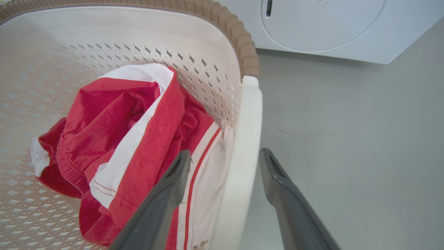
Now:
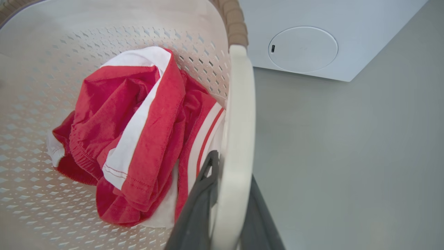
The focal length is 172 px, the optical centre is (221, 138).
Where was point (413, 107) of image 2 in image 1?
[377, 110]
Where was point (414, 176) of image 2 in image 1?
[387, 189]
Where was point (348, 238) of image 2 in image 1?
out of view
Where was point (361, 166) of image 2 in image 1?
[329, 181]
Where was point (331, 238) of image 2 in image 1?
out of view
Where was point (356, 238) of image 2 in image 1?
out of view
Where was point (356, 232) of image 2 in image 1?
out of view
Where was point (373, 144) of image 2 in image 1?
[339, 153]
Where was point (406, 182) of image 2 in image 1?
[379, 197]
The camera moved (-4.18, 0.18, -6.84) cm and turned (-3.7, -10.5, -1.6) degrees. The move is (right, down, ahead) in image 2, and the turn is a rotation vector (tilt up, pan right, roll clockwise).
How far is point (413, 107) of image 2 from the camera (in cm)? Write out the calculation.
In image 1: (377, 110)
Lens distortion: too large to triangulate
Depth ≈ 26.0 cm
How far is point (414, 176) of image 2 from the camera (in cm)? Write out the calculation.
In image 1: (387, 189)
Lens distortion: too large to triangulate
Depth ≈ 24.1 cm
